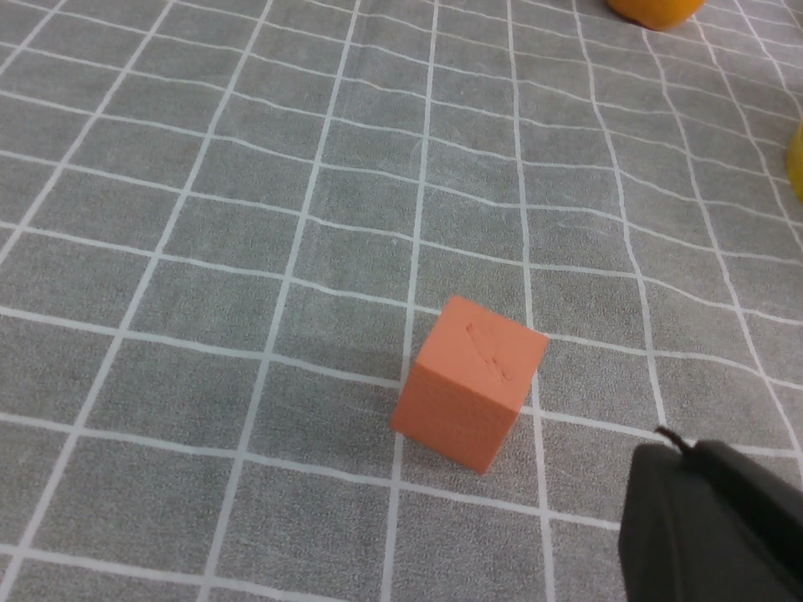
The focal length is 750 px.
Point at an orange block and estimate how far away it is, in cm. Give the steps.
Position in the image: (471, 384)
Opposite edges: (435, 451), (501, 315)
Apparent span = √((501 − 435)² + (451 − 315)²) = 151 px
Actual span ≈ 4.7 cm
Depth = focal length × actual span ÷ apparent span = 750 × 4.7 ÷ 151 = 23.3 cm
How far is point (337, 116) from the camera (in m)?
0.360
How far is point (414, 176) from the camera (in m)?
0.340
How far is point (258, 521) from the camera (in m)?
0.209
